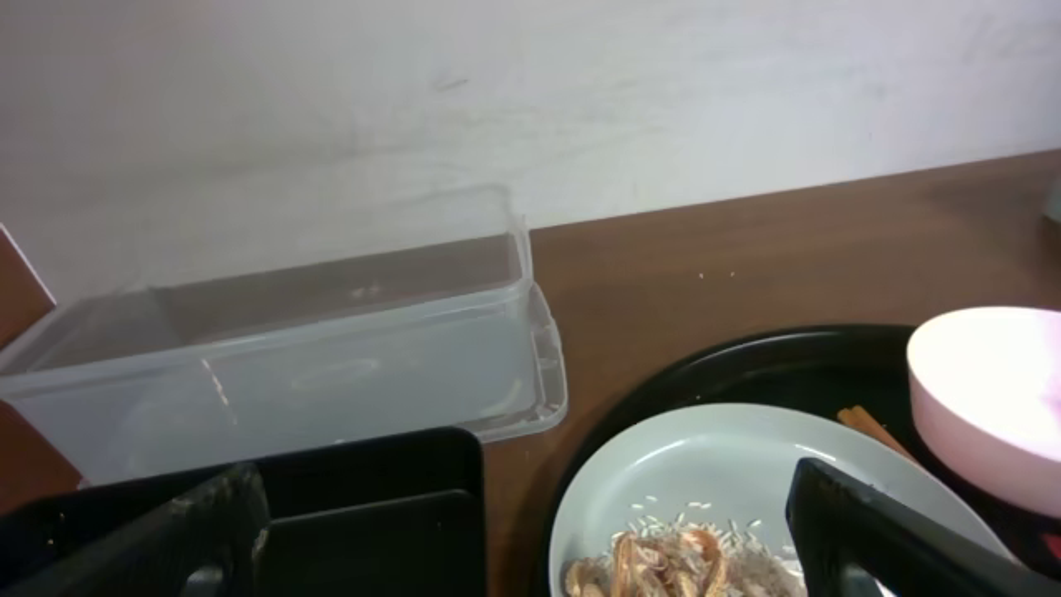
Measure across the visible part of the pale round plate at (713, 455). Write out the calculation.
Physical span ≈ 7.9 cm
Edges: (766, 407), (779, 554)
Apparent span = √((779 − 766)² + (554 − 407)²) = 148 px
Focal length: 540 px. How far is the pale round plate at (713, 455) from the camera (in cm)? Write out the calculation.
Depth = focal length × physical span ÷ apparent span = 540 × 7.9 ÷ 148 = 28.8 cm
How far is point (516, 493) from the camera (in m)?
0.305
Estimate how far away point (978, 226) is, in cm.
49.0
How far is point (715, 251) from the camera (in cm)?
51.9
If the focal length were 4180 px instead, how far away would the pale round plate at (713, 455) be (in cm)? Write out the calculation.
Depth = focal length × physical span ÷ apparent span = 4180 × 7.9 ÷ 148 = 223.1 cm
